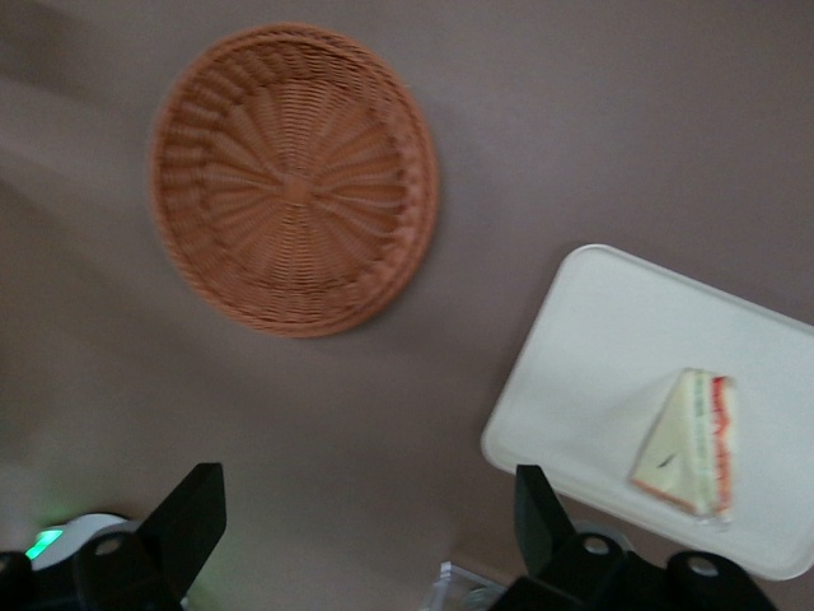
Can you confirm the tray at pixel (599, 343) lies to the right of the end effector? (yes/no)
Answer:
yes
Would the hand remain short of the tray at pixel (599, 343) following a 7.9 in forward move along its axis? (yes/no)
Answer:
yes
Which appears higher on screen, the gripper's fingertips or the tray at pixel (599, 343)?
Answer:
the tray at pixel (599, 343)
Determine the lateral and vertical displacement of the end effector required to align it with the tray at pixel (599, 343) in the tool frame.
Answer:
right 8.4 in, down 1.5 in
